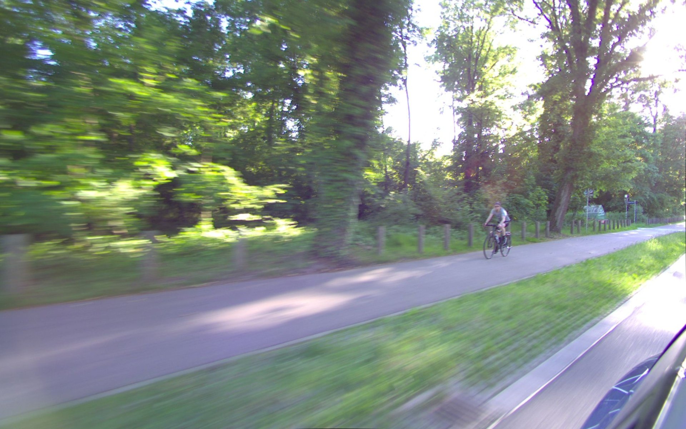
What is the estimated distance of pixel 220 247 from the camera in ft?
27.1

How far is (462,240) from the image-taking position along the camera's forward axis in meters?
13.8

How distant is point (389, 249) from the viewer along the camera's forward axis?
1026 centimetres

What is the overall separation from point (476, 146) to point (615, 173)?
10.5 meters

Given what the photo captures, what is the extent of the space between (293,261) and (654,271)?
935 centimetres

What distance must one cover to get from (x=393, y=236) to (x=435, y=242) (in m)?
1.99

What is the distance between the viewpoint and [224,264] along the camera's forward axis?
716 cm

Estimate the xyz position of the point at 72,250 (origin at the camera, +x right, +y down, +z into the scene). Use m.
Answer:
(-5.10, 0.75, 6.80)

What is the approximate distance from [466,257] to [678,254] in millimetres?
9120

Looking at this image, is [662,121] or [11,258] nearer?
[11,258]

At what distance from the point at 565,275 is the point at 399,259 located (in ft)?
12.3

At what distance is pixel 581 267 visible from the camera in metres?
8.87

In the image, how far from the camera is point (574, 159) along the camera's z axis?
62.7 feet

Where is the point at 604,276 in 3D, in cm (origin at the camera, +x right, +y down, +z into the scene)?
(591, 142, 786)

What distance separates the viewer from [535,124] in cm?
3352

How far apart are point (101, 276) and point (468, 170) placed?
32.6m

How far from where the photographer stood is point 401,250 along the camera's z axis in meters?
10.2

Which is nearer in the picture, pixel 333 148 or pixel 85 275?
pixel 85 275

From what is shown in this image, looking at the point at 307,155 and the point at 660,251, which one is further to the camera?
the point at 660,251

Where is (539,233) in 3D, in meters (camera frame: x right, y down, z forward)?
(9.70, 1.06, 17.13)

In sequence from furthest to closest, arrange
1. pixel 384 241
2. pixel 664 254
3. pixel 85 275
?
pixel 664 254, pixel 384 241, pixel 85 275

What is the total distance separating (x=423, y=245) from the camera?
10592 mm

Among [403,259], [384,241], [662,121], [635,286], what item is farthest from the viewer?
[662,121]
